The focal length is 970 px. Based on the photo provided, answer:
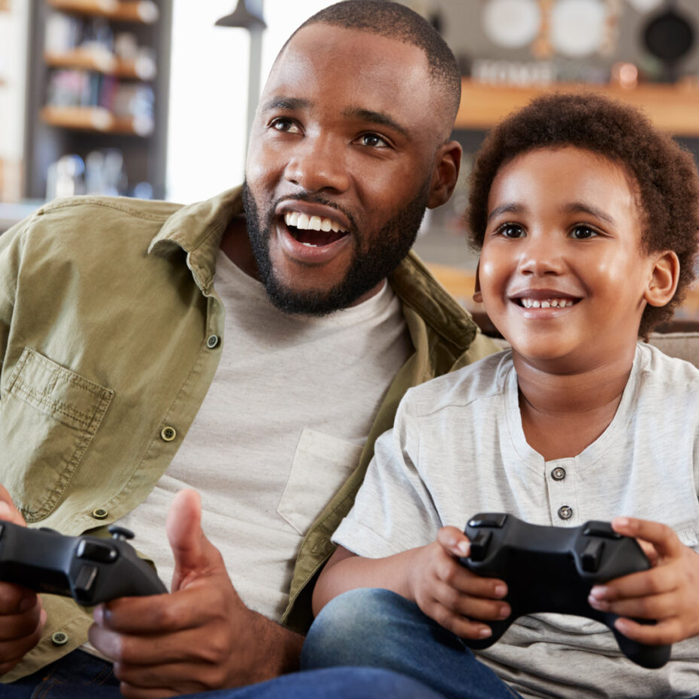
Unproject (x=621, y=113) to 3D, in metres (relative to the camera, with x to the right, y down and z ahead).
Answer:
(0.34, -0.30, 1.23)

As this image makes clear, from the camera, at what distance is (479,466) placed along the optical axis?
3.80 feet

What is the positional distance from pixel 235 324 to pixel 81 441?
0.27m

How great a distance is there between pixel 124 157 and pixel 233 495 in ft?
19.0

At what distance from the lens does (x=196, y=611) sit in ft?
2.94

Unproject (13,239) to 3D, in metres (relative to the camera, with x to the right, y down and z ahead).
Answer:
(-0.46, -0.15, 1.32)

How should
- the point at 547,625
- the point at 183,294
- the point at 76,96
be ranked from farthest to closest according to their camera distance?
the point at 76,96 > the point at 183,294 > the point at 547,625

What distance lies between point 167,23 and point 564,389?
605 cm

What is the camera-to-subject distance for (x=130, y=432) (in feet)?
4.07

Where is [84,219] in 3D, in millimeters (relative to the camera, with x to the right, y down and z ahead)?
(-371, -182, 1349)

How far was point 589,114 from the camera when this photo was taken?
122 cm

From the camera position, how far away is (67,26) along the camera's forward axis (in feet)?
20.0

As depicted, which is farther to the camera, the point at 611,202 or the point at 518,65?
the point at 518,65

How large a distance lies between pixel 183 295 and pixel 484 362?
42cm

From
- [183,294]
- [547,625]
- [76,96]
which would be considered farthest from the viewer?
[76,96]

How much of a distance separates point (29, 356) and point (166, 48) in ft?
18.9

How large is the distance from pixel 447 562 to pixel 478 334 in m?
0.67

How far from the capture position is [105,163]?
21.2 ft

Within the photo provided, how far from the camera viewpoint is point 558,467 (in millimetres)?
1114

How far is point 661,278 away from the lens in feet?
4.02

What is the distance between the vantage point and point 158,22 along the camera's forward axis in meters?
6.55

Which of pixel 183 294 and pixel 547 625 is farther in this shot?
pixel 183 294

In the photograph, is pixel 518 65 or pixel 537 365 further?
pixel 518 65
